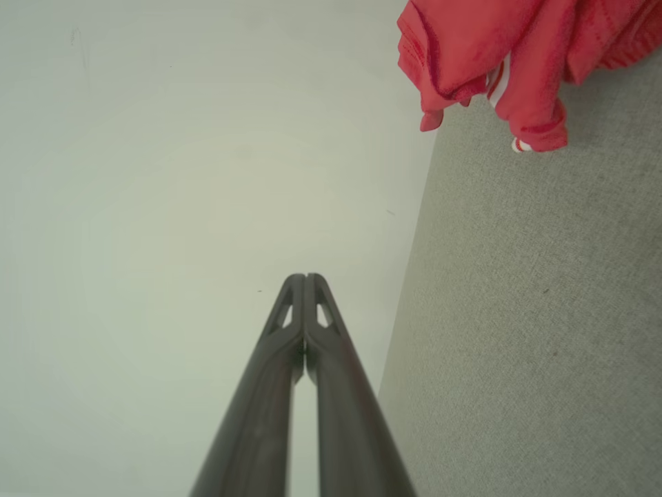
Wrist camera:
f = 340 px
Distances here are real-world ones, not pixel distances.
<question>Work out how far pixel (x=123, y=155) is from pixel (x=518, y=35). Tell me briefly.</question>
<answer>That's roughly 57.1 cm.</answer>
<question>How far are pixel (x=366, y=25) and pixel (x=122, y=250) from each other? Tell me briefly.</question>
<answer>Close to 54.1 cm.</answer>
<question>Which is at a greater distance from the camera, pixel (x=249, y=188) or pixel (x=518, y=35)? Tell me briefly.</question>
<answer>pixel (x=249, y=188)</answer>
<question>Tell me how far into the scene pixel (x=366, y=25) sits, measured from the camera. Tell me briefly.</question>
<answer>Depth: 48.8 cm.</answer>
